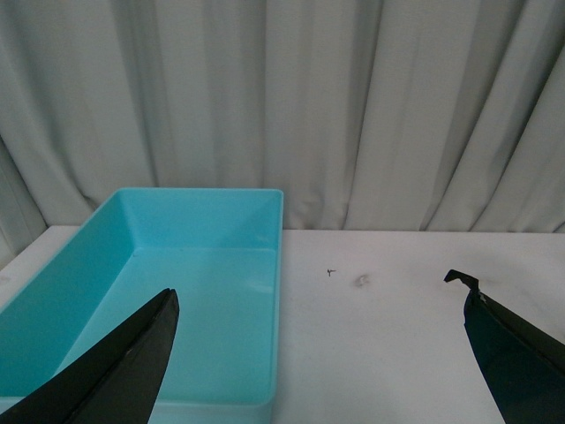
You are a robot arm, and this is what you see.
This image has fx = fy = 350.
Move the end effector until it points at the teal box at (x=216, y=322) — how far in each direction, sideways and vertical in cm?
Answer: 8.7 to the left; 25.2 down
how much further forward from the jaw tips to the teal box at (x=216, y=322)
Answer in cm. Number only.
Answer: 22.6
